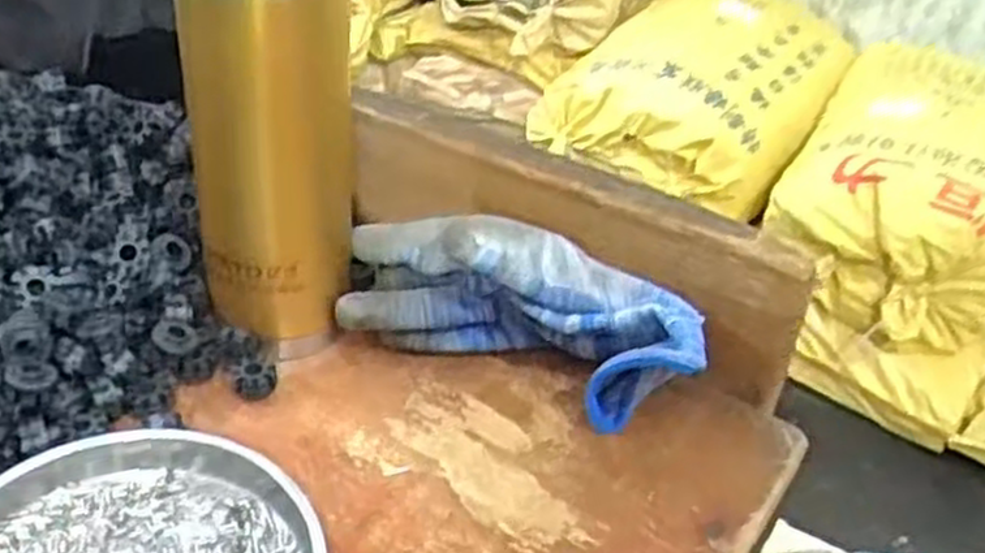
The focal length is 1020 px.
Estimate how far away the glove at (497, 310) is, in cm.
43.7
